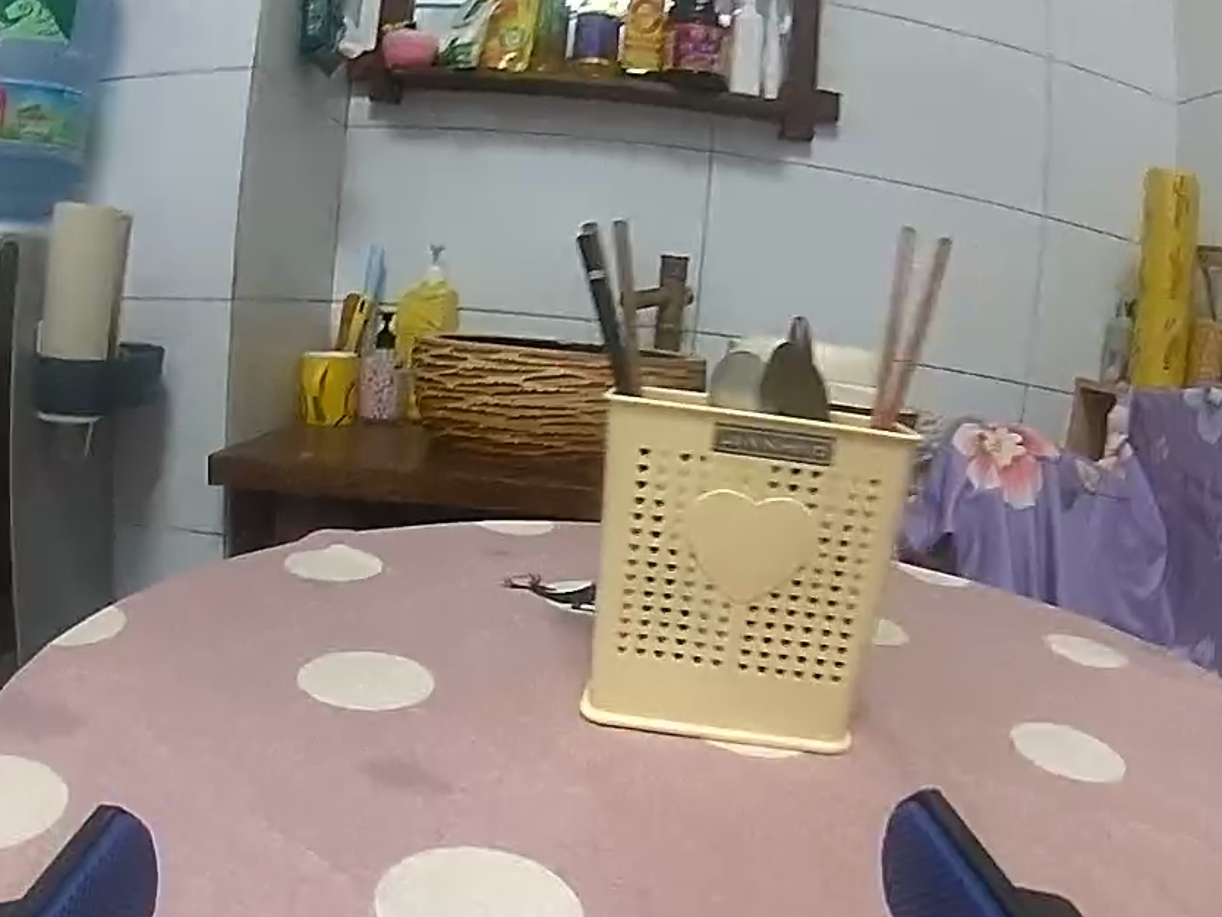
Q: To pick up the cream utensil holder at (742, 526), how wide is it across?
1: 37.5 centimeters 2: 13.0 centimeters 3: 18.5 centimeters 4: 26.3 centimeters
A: 2
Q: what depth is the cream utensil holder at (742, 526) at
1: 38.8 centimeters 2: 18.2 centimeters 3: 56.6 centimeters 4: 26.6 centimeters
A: 1
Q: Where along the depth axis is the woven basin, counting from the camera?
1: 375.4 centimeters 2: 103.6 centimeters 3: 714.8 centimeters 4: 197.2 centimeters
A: 2
